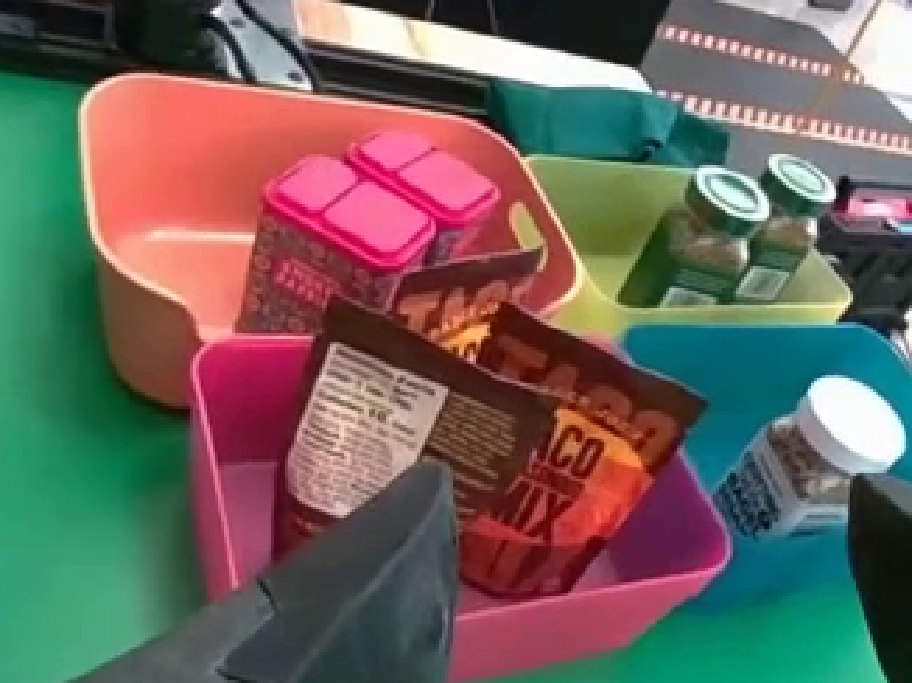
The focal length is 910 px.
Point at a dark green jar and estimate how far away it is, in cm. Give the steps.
Location: (692, 264)
Opposite edges: (657, 224), (742, 273)
Size in pixels = sqrt((742 - 657)^2 + (273 - 224)^2) = 98 px
Real size ≈ 5.2 cm
Depth = focal length * real size / size in pixels = 910 * 5.2 / 98 = 48.3 cm
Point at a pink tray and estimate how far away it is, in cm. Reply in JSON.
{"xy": [650, 555], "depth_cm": 38.1}
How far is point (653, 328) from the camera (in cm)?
43.4
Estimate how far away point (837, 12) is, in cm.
475.5
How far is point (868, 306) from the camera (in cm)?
221.0
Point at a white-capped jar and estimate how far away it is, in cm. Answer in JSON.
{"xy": [829, 443], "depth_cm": 35.9}
